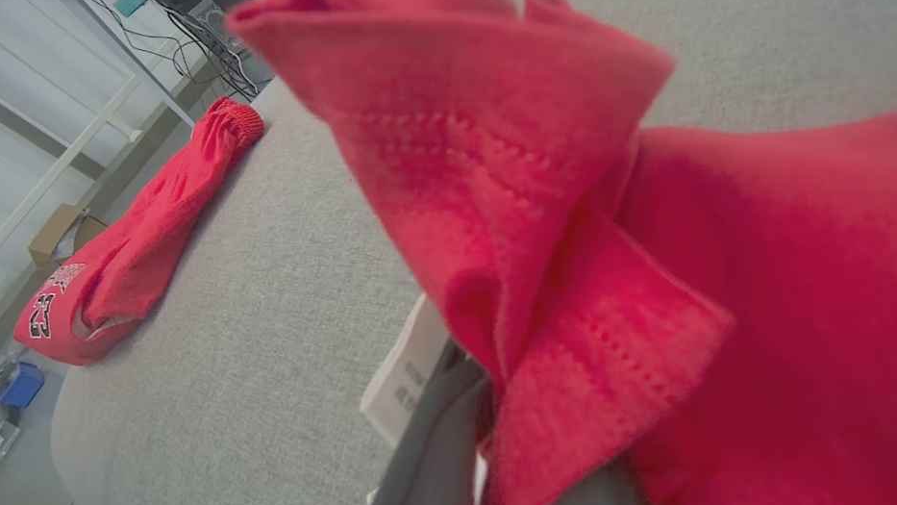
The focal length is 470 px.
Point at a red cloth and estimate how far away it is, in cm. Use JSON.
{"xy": [93, 300], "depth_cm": 29.7}
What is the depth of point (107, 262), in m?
0.312
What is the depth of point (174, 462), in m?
0.215
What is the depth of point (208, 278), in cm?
28.6
